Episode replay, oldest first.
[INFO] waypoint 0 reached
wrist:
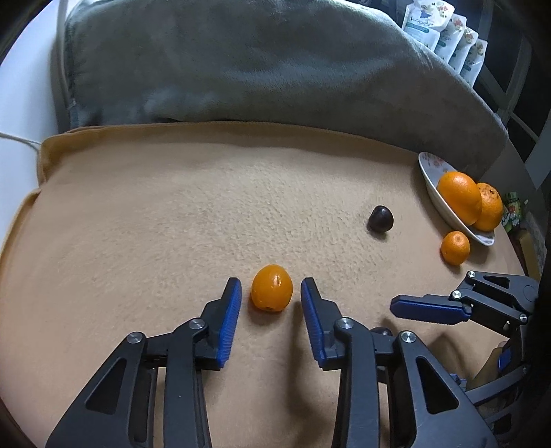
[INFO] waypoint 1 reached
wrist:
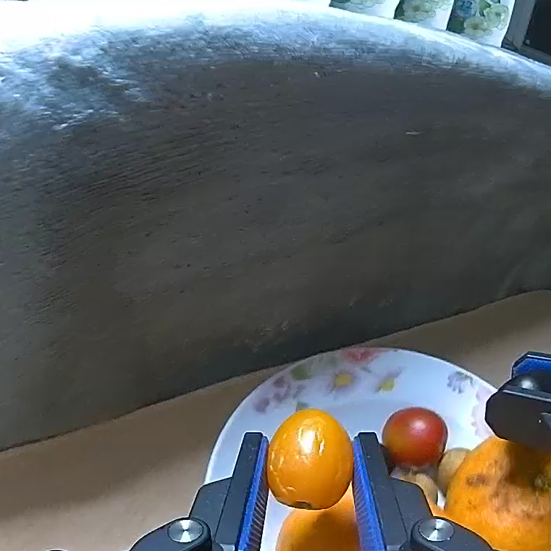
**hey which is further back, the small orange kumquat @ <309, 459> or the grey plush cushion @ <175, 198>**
the grey plush cushion

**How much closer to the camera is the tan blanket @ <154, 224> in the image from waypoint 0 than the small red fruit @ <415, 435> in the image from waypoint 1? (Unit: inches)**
2.6 inches

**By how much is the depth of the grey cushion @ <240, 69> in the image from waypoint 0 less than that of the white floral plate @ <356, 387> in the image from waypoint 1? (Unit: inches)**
2.8 inches

